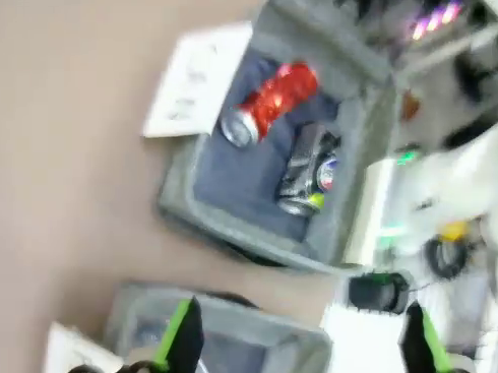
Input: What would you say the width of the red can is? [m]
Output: 0.041
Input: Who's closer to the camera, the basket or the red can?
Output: basket
